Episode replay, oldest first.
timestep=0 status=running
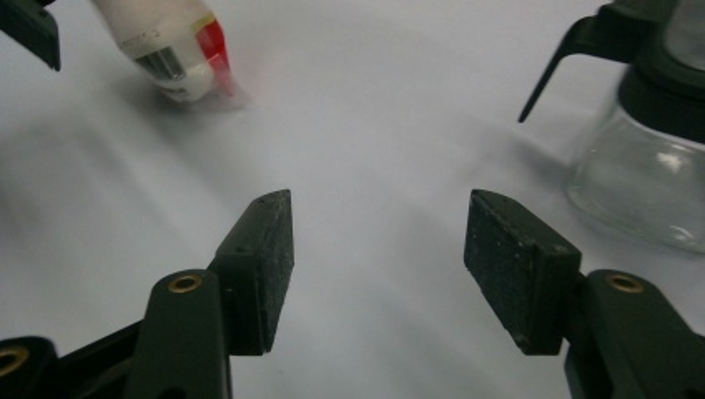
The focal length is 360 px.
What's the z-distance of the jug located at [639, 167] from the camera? 18.7 centimeters
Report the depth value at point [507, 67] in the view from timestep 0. 24.0 centimeters
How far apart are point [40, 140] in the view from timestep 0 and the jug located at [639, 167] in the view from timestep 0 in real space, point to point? 41.0 centimeters
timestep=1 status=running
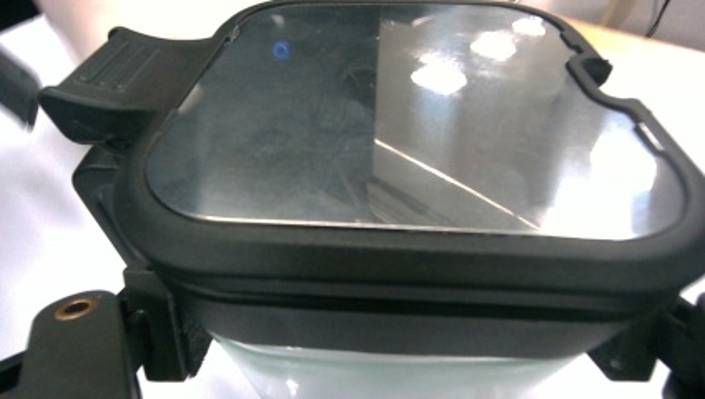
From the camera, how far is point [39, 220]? 22.1 centimeters
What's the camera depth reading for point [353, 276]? 6.3 centimeters
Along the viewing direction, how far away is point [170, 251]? 6.4 centimeters
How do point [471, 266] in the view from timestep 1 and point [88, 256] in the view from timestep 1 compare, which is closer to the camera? Point [471, 266] in the view from timestep 1
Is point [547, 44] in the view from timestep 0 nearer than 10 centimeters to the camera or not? No
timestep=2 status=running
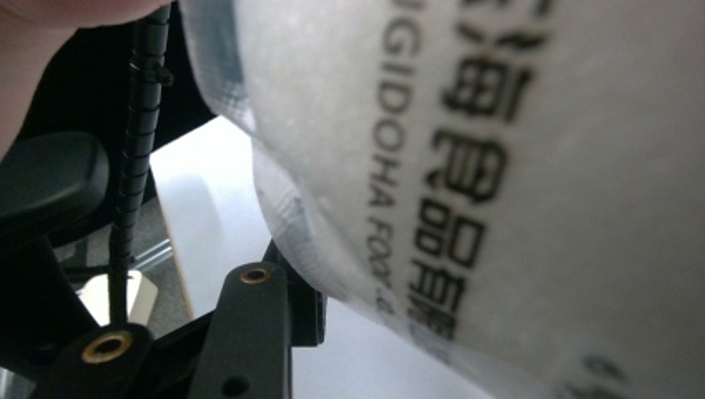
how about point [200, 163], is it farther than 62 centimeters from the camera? No
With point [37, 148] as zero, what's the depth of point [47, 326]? 4.0 centimeters
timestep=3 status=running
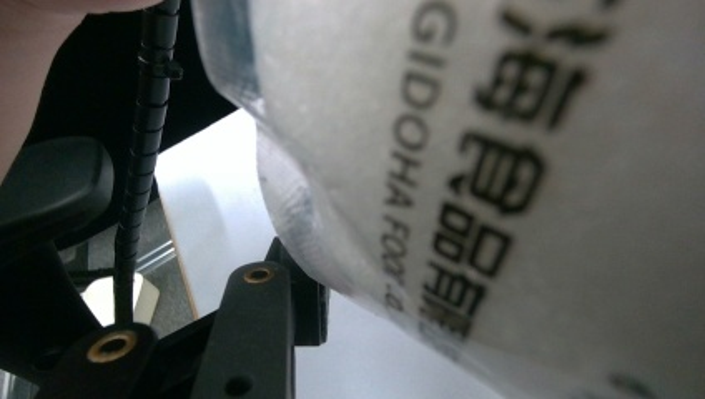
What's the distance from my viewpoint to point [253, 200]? 28.8 centimeters
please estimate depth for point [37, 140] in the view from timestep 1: 26.4 centimeters
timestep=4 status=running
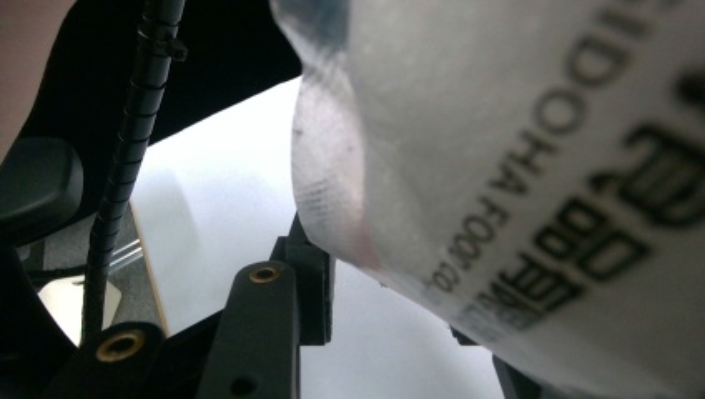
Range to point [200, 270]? 25.9 centimeters
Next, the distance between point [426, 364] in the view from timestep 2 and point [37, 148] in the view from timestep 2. 27.1 centimeters
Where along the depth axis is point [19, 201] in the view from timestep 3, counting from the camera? 20.1 centimeters
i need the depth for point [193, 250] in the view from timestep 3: 27.3 centimeters
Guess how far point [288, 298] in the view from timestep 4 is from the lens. 7.1 centimeters
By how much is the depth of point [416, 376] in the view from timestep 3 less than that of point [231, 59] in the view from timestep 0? 11.7 centimeters
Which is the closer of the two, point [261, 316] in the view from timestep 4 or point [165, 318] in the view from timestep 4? Point [261, 316] in the view from timestep 4
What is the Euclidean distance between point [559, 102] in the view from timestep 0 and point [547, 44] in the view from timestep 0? 5.5 centimeters
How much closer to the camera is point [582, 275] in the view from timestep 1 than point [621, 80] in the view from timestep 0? 6.6 centimeters
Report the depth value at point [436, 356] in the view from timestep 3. 18.3 centimeters
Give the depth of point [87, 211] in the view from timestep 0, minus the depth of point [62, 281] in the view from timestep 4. -77.2 centimeters
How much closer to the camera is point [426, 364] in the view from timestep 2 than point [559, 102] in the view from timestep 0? 3.8 centimeters
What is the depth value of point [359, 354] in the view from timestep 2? 19.1 centimeters
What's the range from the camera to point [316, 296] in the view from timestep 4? 8.6 centimeters
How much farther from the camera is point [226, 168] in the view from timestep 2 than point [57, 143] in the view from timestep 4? 7.3 centimeters
